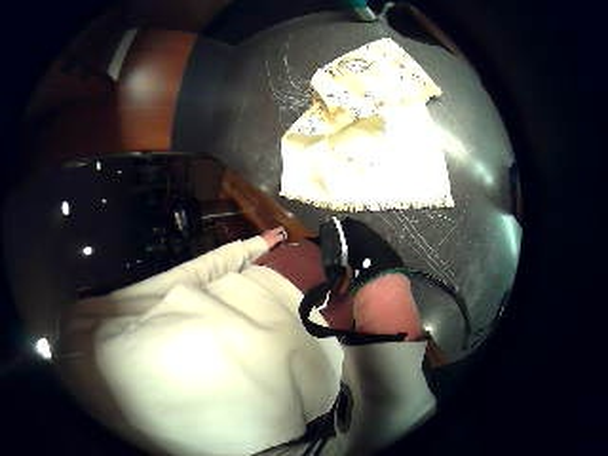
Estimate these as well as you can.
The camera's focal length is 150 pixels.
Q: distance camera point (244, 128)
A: about 0.468 m
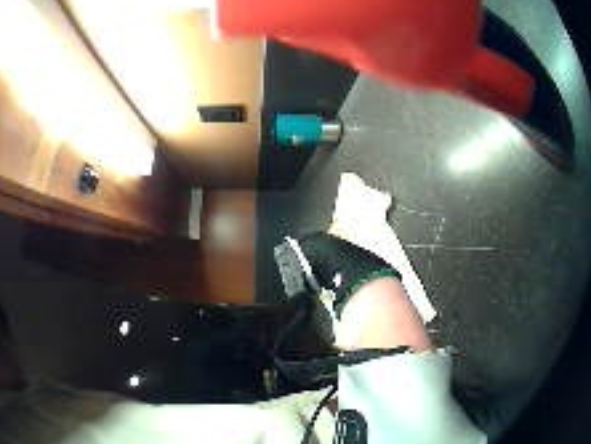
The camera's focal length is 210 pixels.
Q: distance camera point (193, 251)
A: about 1.073 m
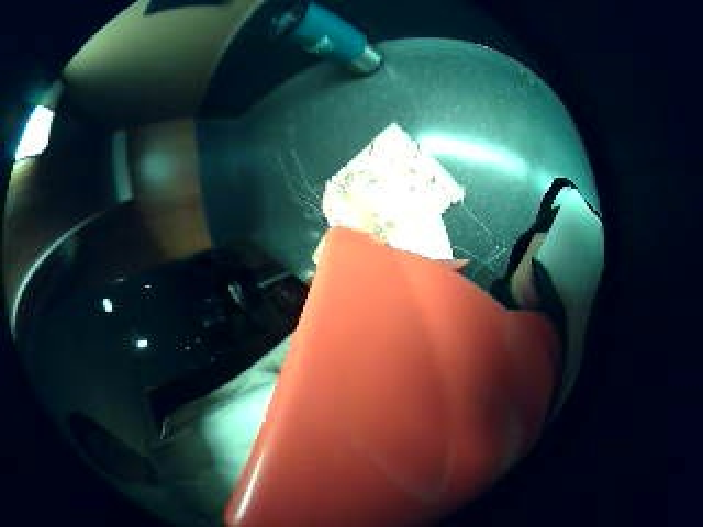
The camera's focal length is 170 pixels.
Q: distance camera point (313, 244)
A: about 0.496 m
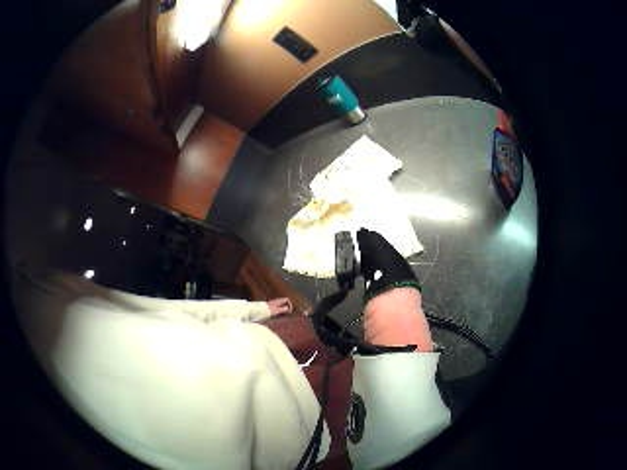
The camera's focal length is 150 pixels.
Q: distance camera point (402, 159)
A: about 0.273 m
